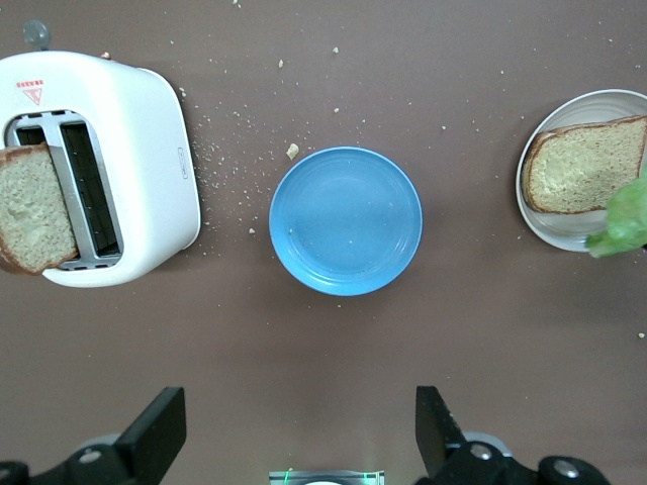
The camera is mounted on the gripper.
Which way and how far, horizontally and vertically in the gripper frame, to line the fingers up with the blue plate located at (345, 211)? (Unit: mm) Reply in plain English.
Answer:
To line the gripper up with the blue plate located at (345, 211) in its own frame, it should move 34 mm to the right and 77 mm up.
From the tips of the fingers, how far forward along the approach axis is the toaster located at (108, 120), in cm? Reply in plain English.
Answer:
Along the tool axis, the toaster located at (108, 120) sits beyond the tool tip by 20 cm.
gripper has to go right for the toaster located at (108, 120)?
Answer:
no
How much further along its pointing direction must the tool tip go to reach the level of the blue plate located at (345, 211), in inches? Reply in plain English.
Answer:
The approach-axis offset between the TCP and the blue plate located at (345, 211) is 14 in.
